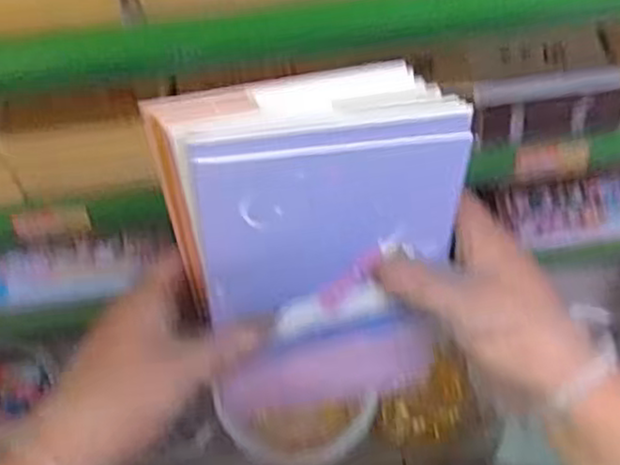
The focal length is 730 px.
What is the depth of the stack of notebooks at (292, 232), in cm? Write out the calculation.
Edge pixels: (305, 73), (305, 401)
Physical size ≈ 18.7 cm
Size in the image = 401 - 73 = 328 px
Depth = focal length * physical size / size in the image = 730 * 18.7 / 328 = 41.6 cm
